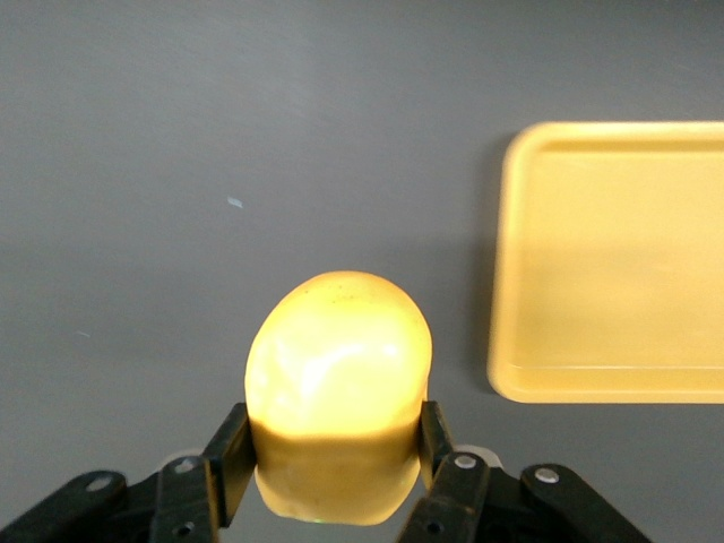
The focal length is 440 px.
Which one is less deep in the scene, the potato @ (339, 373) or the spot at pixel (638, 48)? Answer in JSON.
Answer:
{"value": "potato @ (339, 373)"}
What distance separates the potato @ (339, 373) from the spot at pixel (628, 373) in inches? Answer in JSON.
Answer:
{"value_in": 16.5}
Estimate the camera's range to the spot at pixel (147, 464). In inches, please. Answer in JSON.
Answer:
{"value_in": 19.7}
